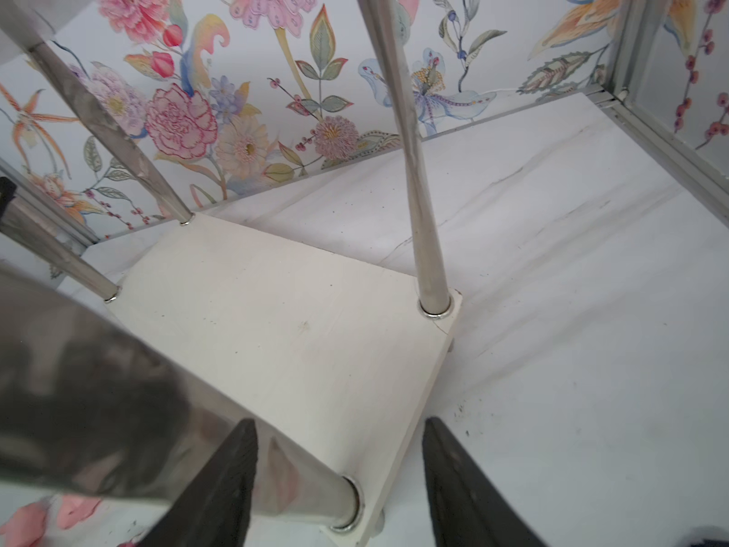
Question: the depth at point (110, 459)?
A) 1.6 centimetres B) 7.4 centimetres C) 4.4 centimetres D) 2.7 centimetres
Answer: B

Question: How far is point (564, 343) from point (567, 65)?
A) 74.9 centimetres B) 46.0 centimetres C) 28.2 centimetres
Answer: B

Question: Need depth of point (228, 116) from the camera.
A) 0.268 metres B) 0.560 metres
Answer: B

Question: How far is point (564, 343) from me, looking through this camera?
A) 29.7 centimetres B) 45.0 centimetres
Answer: A

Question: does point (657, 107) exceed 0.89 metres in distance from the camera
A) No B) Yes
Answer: A

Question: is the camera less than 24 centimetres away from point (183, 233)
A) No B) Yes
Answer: A

